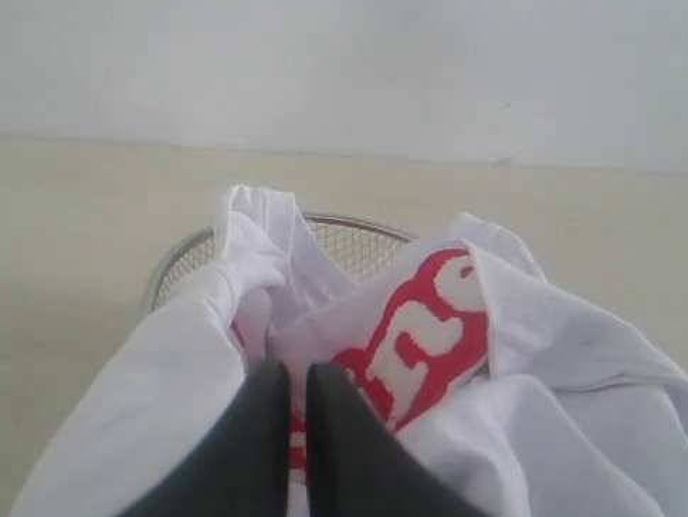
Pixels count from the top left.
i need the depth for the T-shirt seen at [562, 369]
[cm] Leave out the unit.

25.9

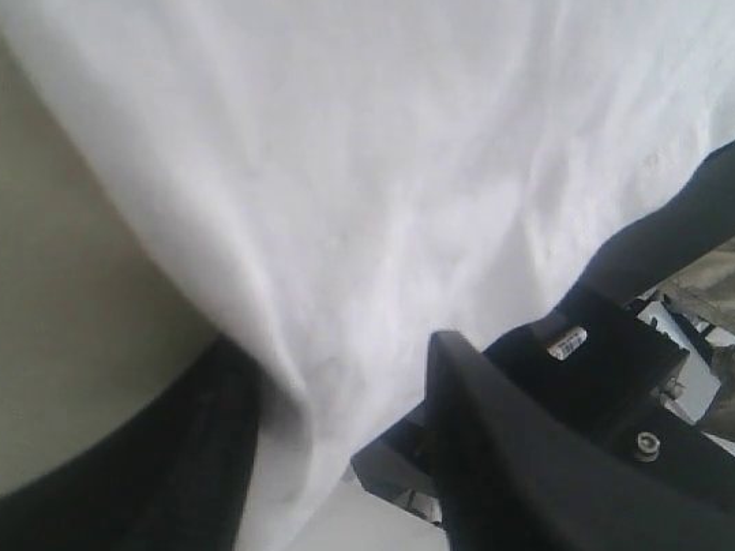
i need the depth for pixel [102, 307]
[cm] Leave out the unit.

10.3

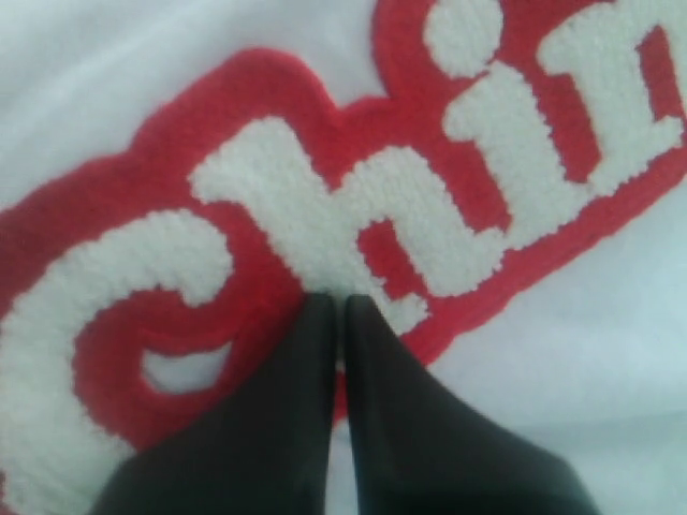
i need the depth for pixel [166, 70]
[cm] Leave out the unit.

10.2

